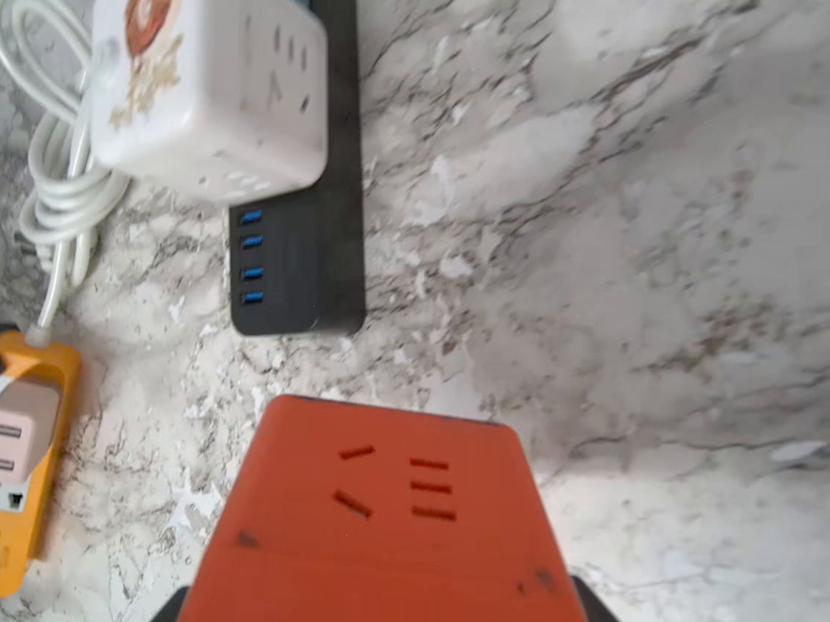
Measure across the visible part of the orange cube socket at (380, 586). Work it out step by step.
Physical size ≈ 5.7 cm
Edge pixels: (193, 586), (573, 586)
Apparent size = 573 − 193 = 380 px
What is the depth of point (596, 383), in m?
0.163
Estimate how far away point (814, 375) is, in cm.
13.5
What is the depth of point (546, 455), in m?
0.172
